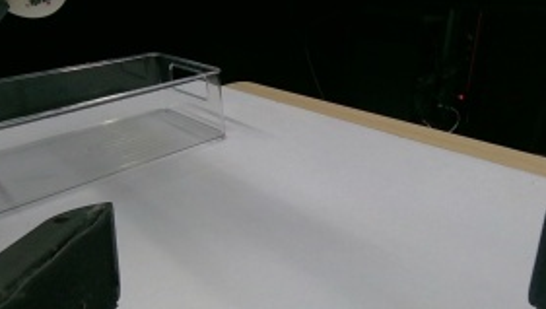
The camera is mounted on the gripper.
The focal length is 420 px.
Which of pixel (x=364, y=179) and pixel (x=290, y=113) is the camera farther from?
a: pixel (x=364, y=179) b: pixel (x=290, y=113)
b
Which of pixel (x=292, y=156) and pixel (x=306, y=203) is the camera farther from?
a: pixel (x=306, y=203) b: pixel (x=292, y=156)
b
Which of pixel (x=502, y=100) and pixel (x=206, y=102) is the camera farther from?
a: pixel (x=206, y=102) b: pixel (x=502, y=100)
b
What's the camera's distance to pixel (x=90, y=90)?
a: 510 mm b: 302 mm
a
